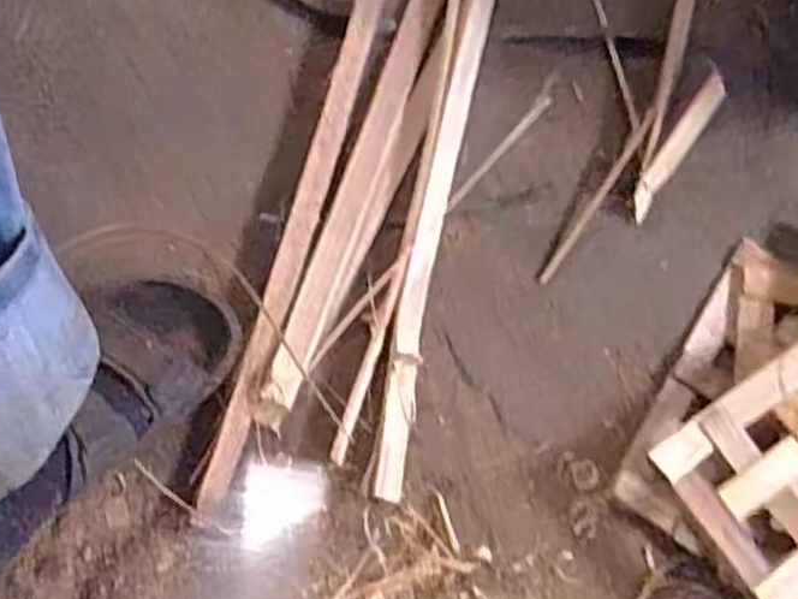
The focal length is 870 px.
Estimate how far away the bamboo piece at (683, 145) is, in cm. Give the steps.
Endpoints: (723, 77), (632, 212)
Physical span: about 12.0 cm
Span in pixels = sqrt((723 - 632)^2 + (212 - 77)^2) = 163 px
Depth = focal length * physical span / span in pixels = 870 * 12.0 / 163 = 64.0 cm
